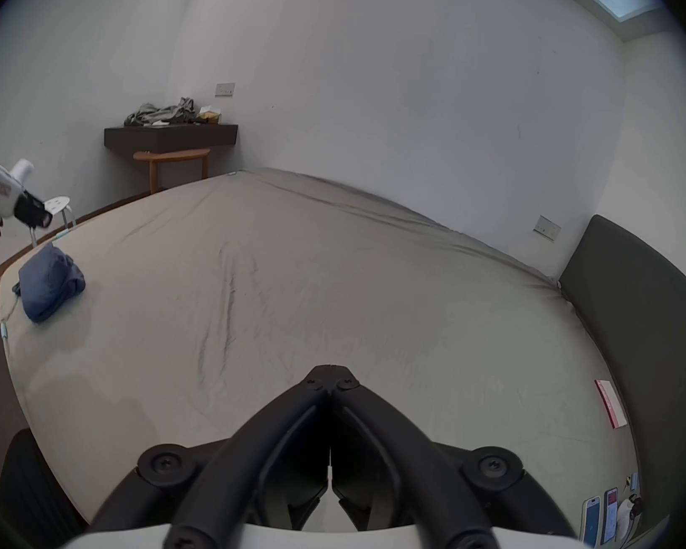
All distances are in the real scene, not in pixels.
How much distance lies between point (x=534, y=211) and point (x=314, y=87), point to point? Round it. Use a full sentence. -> A straight line from point (x=534, y=211) to point (x=314, y=87) would be 55 inches long.
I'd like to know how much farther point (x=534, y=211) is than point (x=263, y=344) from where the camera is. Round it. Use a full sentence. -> Behind point (x=263, y=344), at a greater camera distance, sits point (x=534, y=211), by 25 inches.
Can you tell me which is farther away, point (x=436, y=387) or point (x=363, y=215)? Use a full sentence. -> Of point (x=436, y=387) and point (x=363, y=215), the one sitting further away is point (x=363, y=215).
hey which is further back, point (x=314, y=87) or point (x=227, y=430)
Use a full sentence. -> In terms of distance to the camera, between point (x=314, y=87) and point (x=227, y=430) the larger belongs to point (x=314, y=87).
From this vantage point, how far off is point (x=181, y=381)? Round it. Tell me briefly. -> From the lens, point (x=181, y=381) is about 11 inches away.
